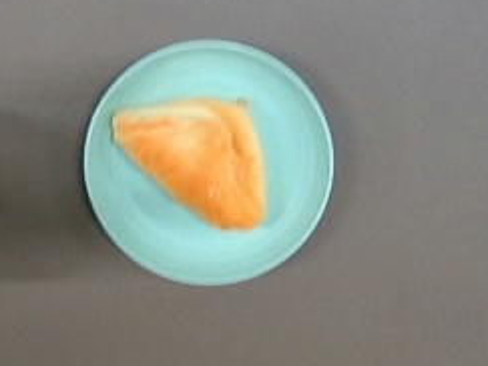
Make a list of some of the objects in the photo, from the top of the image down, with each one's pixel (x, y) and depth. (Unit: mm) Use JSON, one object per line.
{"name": "orange bread piece", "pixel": [205, 153], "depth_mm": 596}
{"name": "light green plate", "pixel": [161, 236], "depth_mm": 649}

